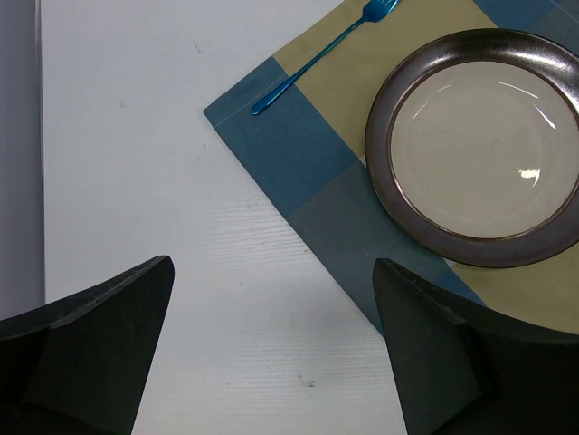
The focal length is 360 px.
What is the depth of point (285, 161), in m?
0.366
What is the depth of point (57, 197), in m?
0.399
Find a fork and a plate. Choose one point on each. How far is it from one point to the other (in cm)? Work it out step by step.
Fork: pixel (371, 15), depth ≈ 37.0 cm
Plate: pixel (473, 127), depth ≈ 33.8 cm
Difference across the image ≈ 15.6 cm
Depth difference = 37.0 - 33.8 = 3.2 cm
Distance = √(difference across the image² + depth difference²) = √(15.6² + 3.2²) = 15.9 cm
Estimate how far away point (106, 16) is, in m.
0.414
